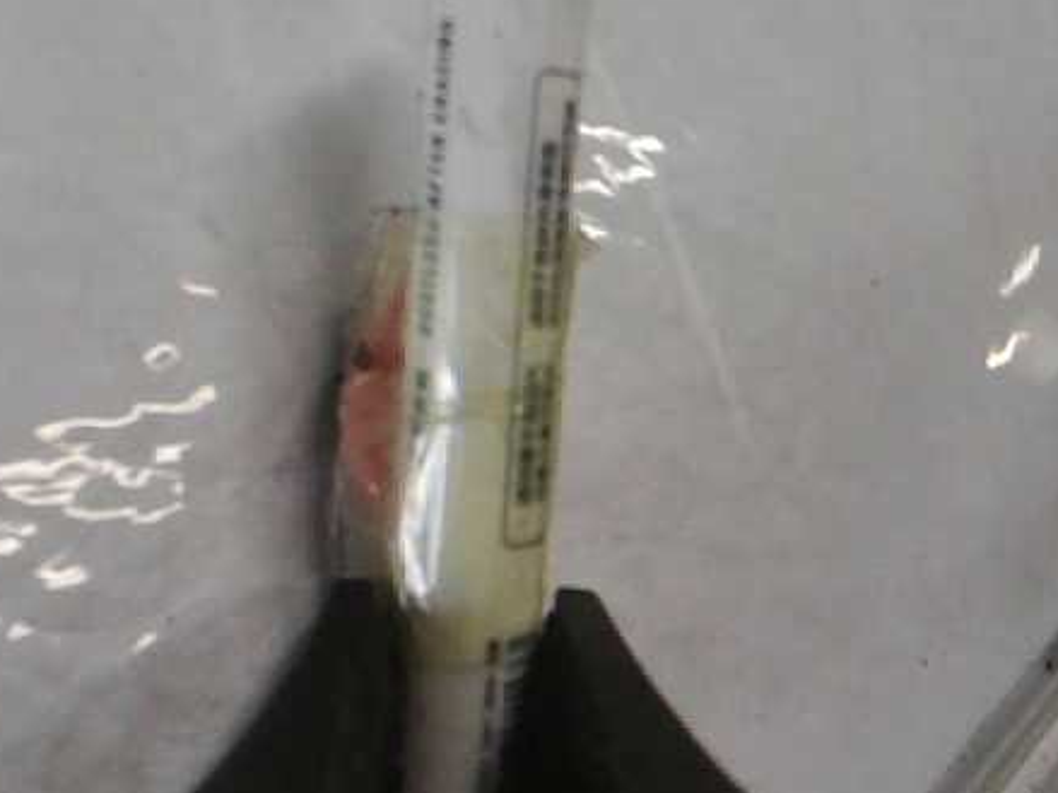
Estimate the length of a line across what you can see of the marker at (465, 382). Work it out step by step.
Actual size ≈ 1.5 cm
Edges: (405, 378), (561, 389)
Size in the image = √((561 − 405)² + (389 − 378)²) = 156 px
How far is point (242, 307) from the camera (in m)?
0.13
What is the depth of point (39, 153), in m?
0.12
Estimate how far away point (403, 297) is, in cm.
11.8
